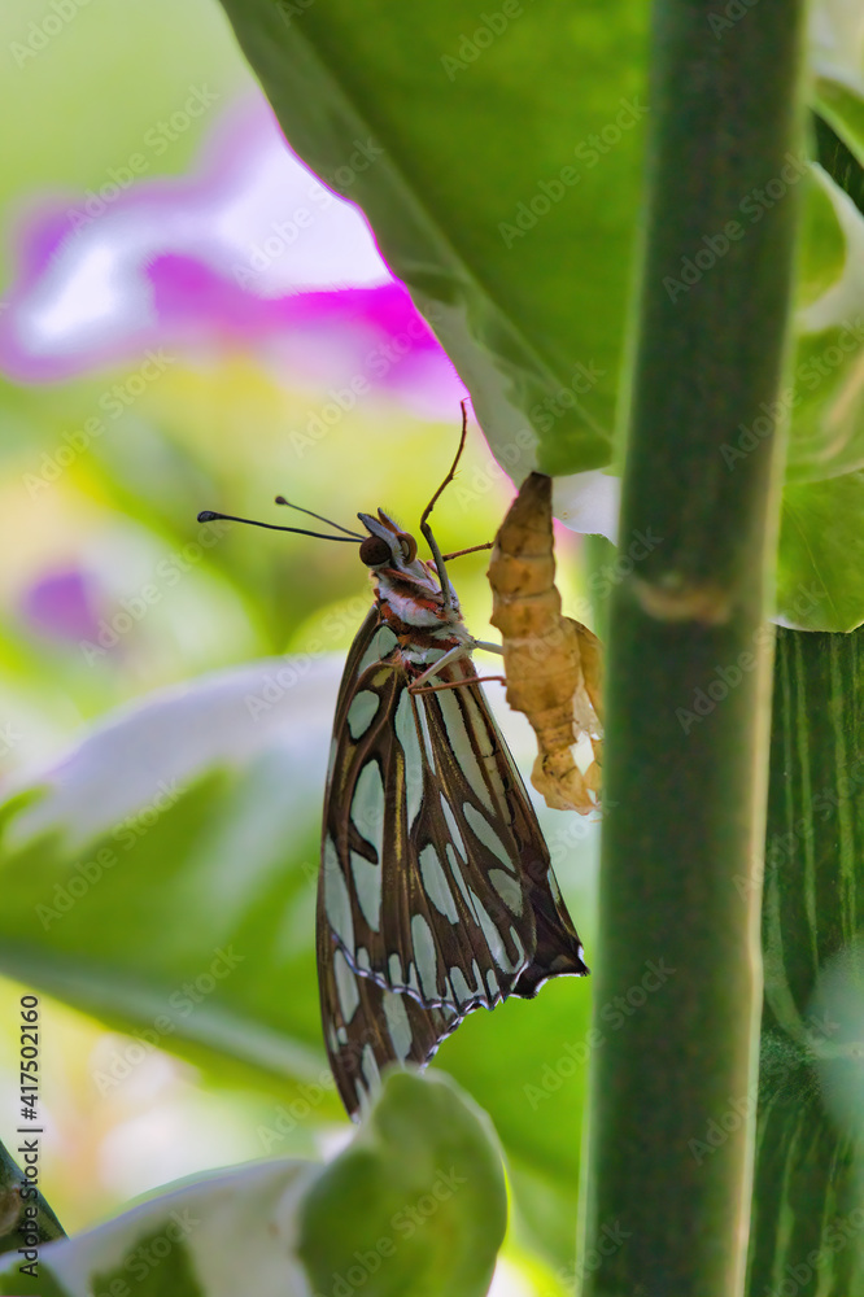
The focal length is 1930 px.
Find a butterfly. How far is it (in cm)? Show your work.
Position in the image: (422, 832)
Edge pixels: (427, 1060), (463, 406)
Apparent span = √((463 - 427)² + (1060 - 406)²) = 655 px
Physical span ≈ 6.4 cm
Distance = focal length · physical span / apparent span = 1930 · 6.4 / 655 = 18.9 cm
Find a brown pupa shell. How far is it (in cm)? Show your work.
Position in the image: (546, 653)
Edge pixels: (526, 479), (580, 813)
Apparent span = √((580 - 526)² + (813 - 479)²) = 338 px
Physical span ≈ 2.4 cm
Distance = focal length · physical span / apparent span = 1930 · 2.4 / 338 = 13.7 cm
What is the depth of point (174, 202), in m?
0.247
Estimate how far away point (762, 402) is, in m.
0.111
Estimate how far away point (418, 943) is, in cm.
18.7
